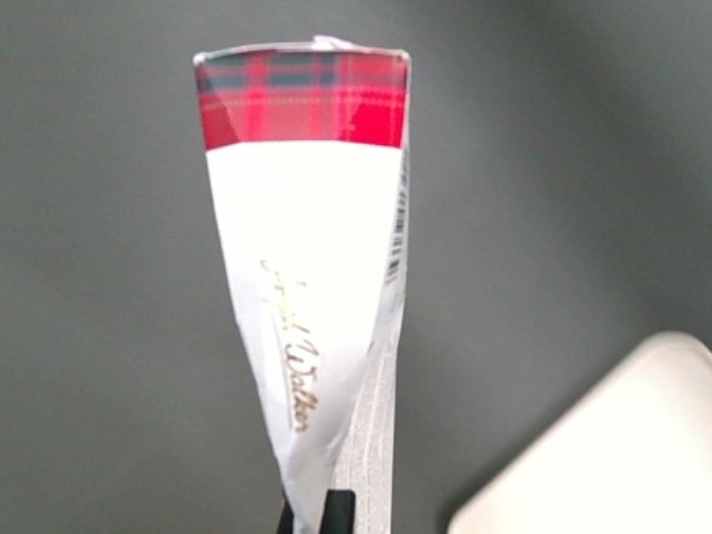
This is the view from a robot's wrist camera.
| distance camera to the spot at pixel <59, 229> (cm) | 50.6 |
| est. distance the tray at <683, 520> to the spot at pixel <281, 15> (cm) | 51.3 |
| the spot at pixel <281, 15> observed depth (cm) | 48.3 |
